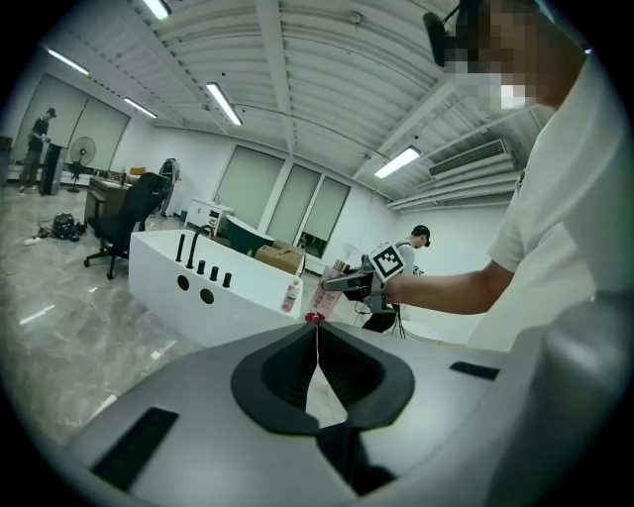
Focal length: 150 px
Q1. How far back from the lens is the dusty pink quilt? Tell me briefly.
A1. I'd need a view that shows the dusty pink quilt, and this one doesn't.

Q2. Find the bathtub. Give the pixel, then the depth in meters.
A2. [218, 288], 0.79 m

